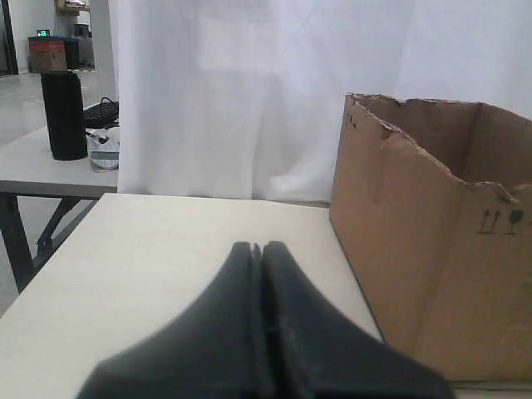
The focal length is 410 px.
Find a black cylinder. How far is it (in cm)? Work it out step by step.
Location: (61, 87)
Opposite edges: (59, 72), (69, 159)
Size in the image = √((69 - 59)² + (159 - 72)²) = 88 px
Real size ≈ 19.9 cm
Distance = focal length · real size / size in the image = 410 · 19.9 / 88 = 92.7 cm
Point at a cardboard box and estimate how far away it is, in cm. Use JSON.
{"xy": [431, 207], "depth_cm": 31.7}
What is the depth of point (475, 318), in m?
0.333
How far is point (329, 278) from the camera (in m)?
0.507
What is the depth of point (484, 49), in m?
0.611
